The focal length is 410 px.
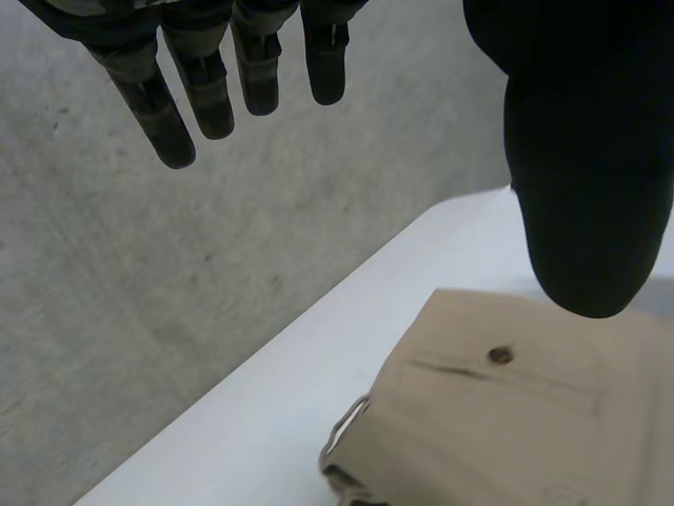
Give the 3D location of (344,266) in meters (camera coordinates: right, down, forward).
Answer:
(0.013, 0.018, 0.781)

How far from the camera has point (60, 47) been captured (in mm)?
527

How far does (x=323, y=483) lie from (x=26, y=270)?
0.431m

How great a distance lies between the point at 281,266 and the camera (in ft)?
2.300

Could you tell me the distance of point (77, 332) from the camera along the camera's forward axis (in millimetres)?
523

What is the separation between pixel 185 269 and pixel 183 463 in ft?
0.860

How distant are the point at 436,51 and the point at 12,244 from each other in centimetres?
90.9

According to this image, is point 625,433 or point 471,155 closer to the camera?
point 625,433

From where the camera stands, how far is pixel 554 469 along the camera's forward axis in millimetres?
250

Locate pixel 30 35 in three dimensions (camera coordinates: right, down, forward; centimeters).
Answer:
(-38.2, -27.5, 51.0)

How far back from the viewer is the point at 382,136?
0.854 metres

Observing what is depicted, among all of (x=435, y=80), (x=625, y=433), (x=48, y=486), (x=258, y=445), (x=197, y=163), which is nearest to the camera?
(x=625, y=433)

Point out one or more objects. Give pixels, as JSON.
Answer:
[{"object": "cloth", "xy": [527, 410]}]

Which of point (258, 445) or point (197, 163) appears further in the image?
point (197, 163)

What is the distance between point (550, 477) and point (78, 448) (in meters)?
0.539

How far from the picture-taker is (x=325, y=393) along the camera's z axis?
45.6 centimetres

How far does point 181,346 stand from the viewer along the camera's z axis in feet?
1.962

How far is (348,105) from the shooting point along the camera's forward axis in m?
0.805
